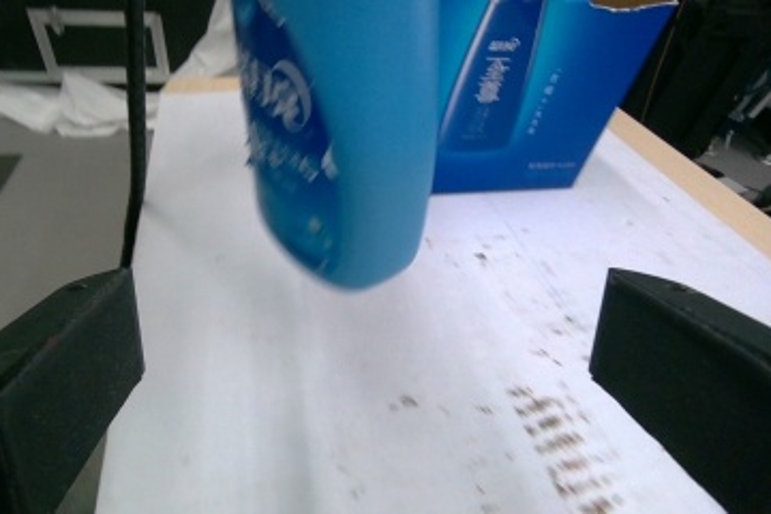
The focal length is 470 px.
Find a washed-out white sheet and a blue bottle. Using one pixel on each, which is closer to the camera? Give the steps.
Washed-out white sheet: pixel (401, 397), depth ≈ 26.6 cm
Blue bottle: pixel (337, 58), depth ≈ 10.7 cm
Depths: 10.7 < 26.6
Closer to the camera: blue bottle
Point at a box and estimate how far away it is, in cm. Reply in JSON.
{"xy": [542, 58], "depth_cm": 33.9}
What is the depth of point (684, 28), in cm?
151.1
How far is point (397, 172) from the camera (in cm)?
12.5
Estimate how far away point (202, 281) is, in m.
0.32
